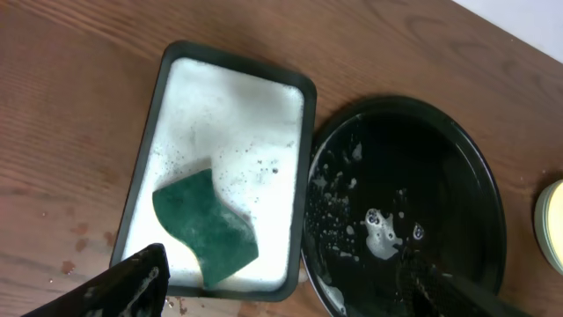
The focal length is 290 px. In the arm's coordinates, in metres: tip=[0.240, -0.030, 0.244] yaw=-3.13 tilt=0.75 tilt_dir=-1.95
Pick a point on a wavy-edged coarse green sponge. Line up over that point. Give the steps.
Wavy-edged coarse green sponge: pixel (204, 226)
Where the gripper would land: (209, 235)
Error right in the image ≈ -0.006 m
Error up in the image ≈ 0.009 m
Image right, in the arm's axes = (cos(yaw), sin(yaw)) = (cos(-3.13), sin(-3.13)) = (-1.000, -0.012)
Image up, in the arm's axes = (-sin(yaw), cos(yaw)) = (0.012, -1.000)
Move = error right · image right + error up · image up = -0.006 · (-1.000, -0.012) + 0.009 · (0.012, -1.000) = (0.006, -0.009) m
New position = tip + move = (0.240, -0.030) + (0.006, -0.009) = (0.246, -0.039) m
Distance to move = √(0.006² + (-0.009)²) = 0.011 m
Lined up to begin with (within 0.02 m)? 0.011 < 0.02, so yes
